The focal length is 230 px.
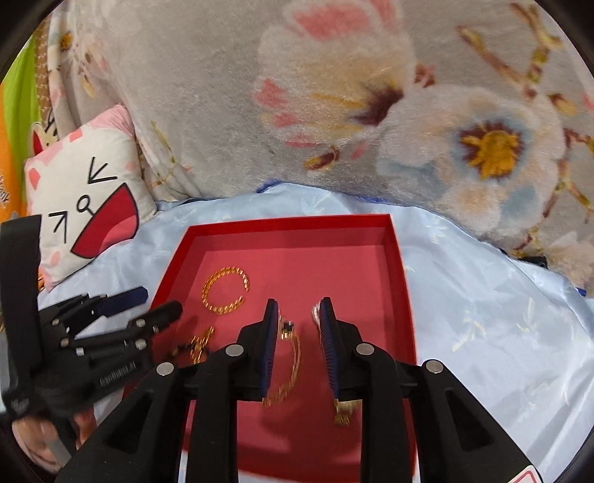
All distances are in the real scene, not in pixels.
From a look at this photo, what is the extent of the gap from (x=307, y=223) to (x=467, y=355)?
22.1 centimetres

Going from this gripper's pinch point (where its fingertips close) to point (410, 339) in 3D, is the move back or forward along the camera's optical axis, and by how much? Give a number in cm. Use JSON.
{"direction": "forward", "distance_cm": 2.0}

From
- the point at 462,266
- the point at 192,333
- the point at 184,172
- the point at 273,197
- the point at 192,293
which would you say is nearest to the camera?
the point at 462,266

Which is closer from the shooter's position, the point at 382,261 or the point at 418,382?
the point at 418,382

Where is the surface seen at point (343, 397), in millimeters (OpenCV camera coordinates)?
(15, 49, 65)

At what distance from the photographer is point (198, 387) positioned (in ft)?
0.204

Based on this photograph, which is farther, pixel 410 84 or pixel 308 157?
pixel 308 157

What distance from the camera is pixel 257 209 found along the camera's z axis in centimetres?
32.6

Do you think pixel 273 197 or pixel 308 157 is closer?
pixel 308 157

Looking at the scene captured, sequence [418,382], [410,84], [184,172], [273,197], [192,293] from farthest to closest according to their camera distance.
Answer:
[184,172]
[273,197]
[192,293]
[410,84]
[418,382]

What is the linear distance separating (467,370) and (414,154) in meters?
0.224

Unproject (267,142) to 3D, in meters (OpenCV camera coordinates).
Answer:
(-0.041, -0.141, 0.277)

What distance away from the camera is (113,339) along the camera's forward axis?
9.8 cm

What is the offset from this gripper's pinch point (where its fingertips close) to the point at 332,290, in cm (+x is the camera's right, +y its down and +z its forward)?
(3.5, 0.6, 10.8)

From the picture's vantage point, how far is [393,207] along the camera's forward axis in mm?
256

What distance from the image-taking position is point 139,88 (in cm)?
24.9

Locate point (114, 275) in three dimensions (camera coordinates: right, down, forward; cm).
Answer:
(-32.6, 4.6, 31.0)

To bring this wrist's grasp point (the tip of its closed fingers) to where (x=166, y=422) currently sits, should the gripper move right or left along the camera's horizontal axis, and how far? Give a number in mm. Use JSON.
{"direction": "left", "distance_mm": 38}

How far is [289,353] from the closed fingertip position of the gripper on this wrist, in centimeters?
9.5

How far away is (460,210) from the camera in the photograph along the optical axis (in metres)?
0.219

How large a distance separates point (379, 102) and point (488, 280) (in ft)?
0.716

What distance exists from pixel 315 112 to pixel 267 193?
0.161 metres

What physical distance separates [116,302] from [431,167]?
0.340m

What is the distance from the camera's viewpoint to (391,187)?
0.256m

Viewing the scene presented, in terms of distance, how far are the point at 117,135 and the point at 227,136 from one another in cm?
33.2

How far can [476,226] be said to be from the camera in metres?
0.221

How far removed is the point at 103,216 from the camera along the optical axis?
1.112 ft
